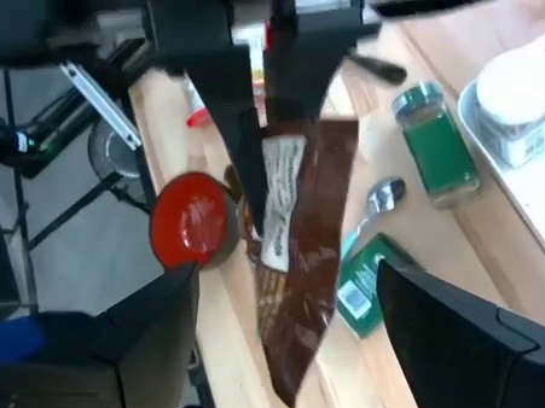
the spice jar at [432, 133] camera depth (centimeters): 33.3
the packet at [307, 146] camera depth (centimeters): 12.7
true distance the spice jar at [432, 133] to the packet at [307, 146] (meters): 0.249
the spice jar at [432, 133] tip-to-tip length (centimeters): 11.0
